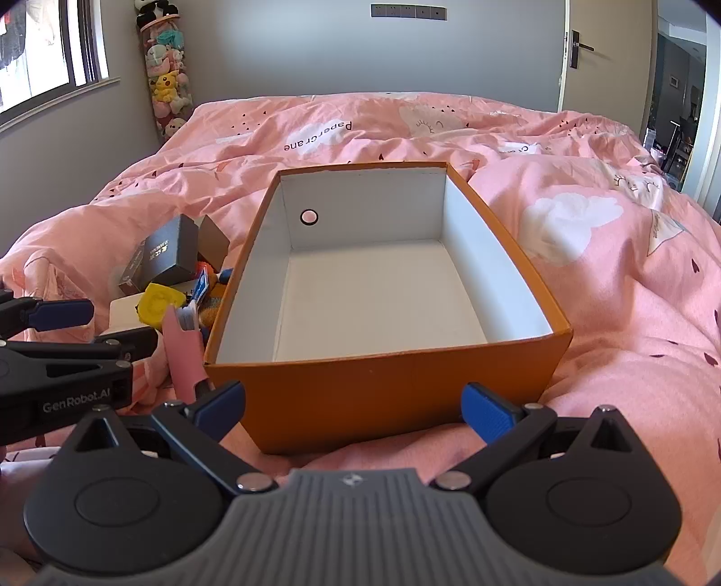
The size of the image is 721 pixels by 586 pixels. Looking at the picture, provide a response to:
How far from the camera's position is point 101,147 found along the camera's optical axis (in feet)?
4.33

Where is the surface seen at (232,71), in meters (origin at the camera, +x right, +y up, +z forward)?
(-0.773, 1.475, 1.677)

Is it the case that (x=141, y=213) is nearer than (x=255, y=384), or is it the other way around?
(x=255, y=384)

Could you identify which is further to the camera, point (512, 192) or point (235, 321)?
point (512, 192)

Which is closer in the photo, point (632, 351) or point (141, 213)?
point (632, 351)

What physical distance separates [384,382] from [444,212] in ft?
1.05

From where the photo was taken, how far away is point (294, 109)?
785 mm

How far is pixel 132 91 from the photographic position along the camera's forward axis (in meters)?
1.43

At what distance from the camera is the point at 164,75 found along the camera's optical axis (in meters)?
1.48

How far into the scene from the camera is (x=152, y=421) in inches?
2.92

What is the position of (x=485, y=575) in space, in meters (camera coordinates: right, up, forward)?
(0.018, -0.038, 0.033)

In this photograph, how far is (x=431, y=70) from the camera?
1.64 metres

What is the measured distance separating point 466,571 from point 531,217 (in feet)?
1.29

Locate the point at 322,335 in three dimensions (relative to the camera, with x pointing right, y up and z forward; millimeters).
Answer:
(-33, -33, 351)

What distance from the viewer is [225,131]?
950 millimetres

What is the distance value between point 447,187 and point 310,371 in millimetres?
327

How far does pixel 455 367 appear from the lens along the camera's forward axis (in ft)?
0.59

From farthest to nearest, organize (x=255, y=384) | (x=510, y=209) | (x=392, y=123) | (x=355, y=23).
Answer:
1. (x=355, y=23)
2. (x=392, y=123)
3. (x=510, y=209)
4. (x=255, y=384)

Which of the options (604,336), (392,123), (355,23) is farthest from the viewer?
(355,23)

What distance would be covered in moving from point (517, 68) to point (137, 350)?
2.29m

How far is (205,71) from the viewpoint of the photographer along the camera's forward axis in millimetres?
1659

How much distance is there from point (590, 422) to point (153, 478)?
0.10m

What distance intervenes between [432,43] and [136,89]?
182.9 centimetres
